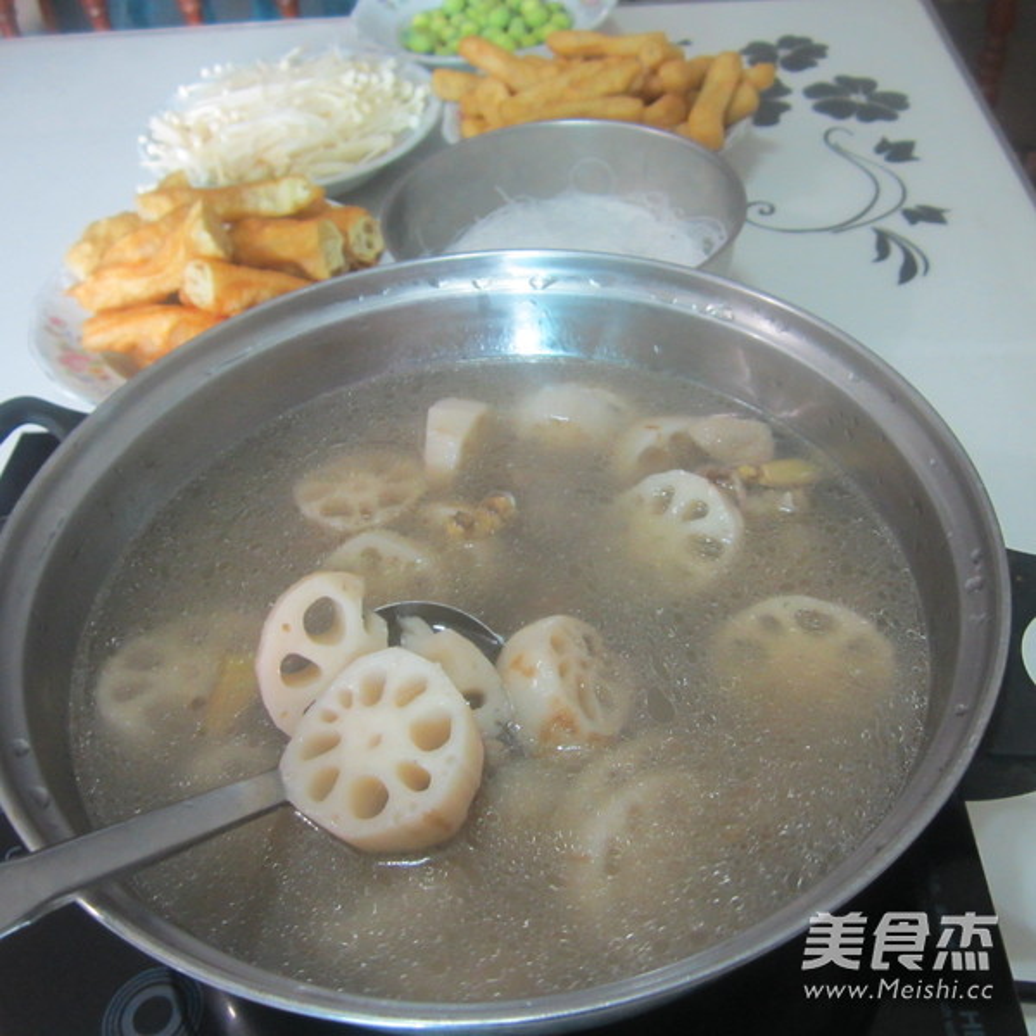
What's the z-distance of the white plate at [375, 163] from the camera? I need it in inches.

40.6 in.

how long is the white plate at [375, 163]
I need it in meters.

0.210 m.

